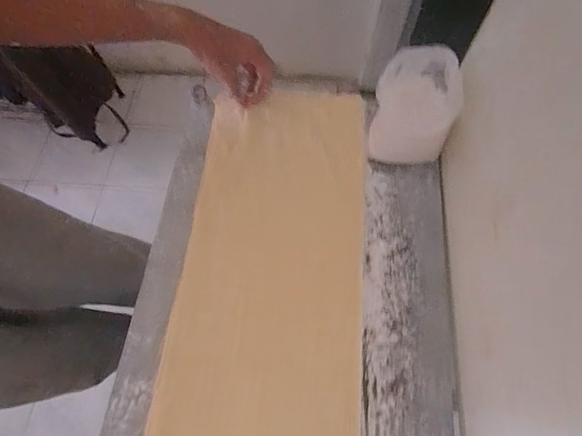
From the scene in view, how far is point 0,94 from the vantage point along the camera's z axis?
1.268 m

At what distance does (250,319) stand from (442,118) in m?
0.364

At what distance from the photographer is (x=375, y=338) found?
16.86 inches

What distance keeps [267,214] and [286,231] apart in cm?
3.6

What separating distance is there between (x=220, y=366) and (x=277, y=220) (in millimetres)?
197

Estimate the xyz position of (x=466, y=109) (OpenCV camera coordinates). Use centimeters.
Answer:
(22.8, -14.1, 45.5)

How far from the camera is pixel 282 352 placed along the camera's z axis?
422 millimetres

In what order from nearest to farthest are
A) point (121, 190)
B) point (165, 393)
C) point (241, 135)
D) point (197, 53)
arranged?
point (165, 393) → point (197, 53) → point (241, 135) → point (121, 190)

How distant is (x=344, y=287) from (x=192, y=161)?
0.925 ft

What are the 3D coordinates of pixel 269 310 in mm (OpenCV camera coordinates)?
(-26, 116, 443)

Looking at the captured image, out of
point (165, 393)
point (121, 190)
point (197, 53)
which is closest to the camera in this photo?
point (165, 393)

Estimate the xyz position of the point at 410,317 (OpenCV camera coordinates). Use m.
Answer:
(0.148, 0.124, 0.436)

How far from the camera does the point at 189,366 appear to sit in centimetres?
41.6

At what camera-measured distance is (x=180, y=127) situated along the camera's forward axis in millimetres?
1566

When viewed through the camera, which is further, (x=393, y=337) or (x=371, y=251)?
(x=371, y=251)

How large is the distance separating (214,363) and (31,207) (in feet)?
1.405

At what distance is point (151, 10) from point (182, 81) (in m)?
1.294

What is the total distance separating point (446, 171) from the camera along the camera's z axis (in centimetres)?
49.8

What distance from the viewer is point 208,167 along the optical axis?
1.684 ft

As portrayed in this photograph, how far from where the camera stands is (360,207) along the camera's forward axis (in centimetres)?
49.2

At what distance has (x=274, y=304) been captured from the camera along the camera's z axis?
44.6 centimetres

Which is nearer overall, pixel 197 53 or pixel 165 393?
pixel 165 393

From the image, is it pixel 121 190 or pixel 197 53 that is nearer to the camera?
pixel 197 53
